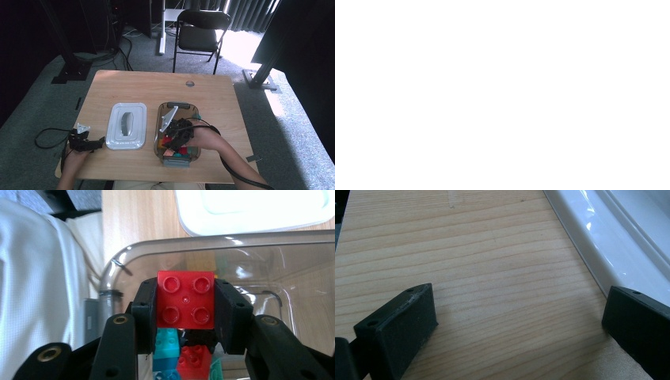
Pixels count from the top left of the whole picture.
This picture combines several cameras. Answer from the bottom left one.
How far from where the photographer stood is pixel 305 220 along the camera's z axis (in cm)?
25.8

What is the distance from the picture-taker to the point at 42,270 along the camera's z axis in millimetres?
237

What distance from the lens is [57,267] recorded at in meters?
0.259

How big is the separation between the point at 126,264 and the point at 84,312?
4.9 centimetres

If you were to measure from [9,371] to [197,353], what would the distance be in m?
0.225

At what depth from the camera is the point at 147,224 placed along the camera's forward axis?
0.852 feet

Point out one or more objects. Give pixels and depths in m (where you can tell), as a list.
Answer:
- clear plastic bin [253,249]
- red four-stud brick [185,299]: 0.103 m

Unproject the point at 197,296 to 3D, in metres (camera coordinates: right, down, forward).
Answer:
(0.018, 0.007, 0.103)

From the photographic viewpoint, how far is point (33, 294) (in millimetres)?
222

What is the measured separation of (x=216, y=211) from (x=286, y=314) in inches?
7.03

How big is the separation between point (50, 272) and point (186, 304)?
0.231 metres

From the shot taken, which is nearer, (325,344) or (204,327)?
(204,327)

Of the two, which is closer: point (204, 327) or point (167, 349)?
point (204, 327)

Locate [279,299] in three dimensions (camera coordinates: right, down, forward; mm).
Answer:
(158, 21, 240)

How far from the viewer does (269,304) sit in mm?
239

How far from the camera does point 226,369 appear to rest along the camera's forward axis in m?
0.227

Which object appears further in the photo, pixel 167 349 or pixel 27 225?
pixel 27 225

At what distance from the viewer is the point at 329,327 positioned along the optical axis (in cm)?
23.5
